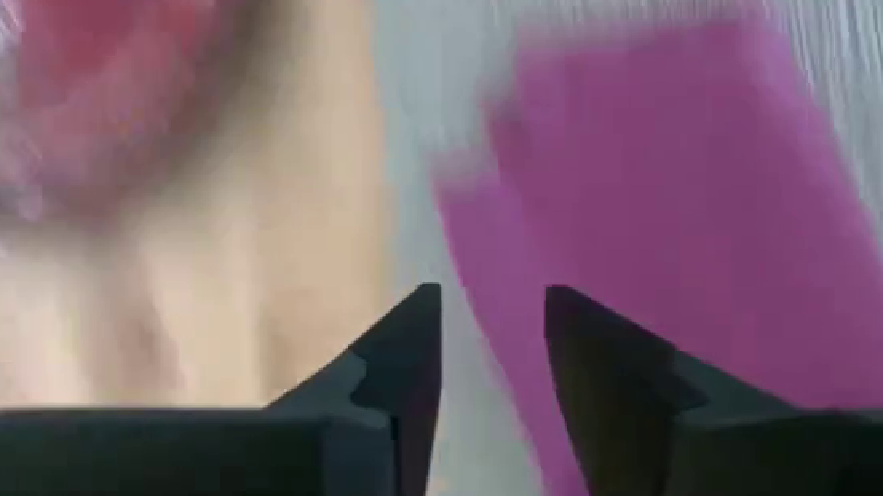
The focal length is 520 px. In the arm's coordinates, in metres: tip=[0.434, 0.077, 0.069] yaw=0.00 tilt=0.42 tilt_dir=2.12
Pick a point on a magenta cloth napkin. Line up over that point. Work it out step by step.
Magenta cloth napkin: at (668, 200)
Going straight down, the gripper lands at: (527, 283)
Gap right in the image ≈ 0.042 m
Gap up in the image ≈ 0.026 m
Image right, in the arm's axes = (cos(yaw), sin(yaw)) = (cos(0.00), sin(0.00)) = (1.000, 0.000)
Image up, in the arm's axes = (-sin(yaw), cos(yaw)) = (0.000, 1.000)
Move = gap right × image right + gap up × image up = 0.042 × (1.000, 0.000) + 0.026 × (0.000, 1.000) = (0.042, 0.026) m
Target = tip + move = (0.434, 0.077) + (0.042, 0.026) = (0.476, 0.103) m
Distance to move = √(0.042² + 0.026²) = 0.049 m
Lined up before moving (within 0.02 m)? 0.049 ≥ 0.02, so no
